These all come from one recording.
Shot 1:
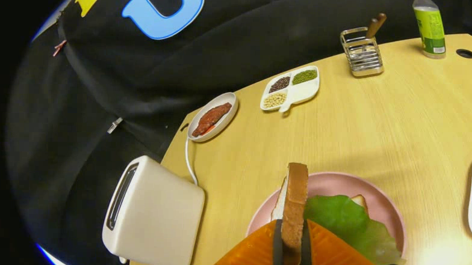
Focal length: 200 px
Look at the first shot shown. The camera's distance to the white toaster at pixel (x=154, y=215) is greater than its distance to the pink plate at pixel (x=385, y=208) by 5.2 inches.
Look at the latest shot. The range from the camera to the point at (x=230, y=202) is 13.3 inches.
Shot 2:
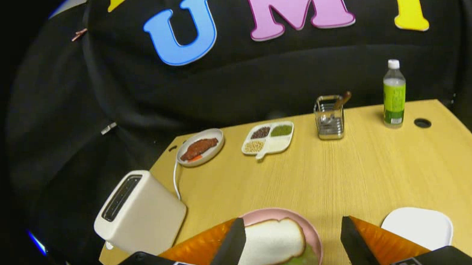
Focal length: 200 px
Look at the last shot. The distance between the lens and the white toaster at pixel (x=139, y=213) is 13.6 inches.
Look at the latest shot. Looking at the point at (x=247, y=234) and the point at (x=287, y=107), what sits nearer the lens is the point at (x=247, y=234).
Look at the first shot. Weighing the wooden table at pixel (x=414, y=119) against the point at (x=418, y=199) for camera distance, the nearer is the point at (x=418, y=199).
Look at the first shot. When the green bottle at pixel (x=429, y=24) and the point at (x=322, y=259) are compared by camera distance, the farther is the green bottle at pixel (x=429, y=24).
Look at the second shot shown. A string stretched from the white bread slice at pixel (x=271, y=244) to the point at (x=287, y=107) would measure 23.3 inches.
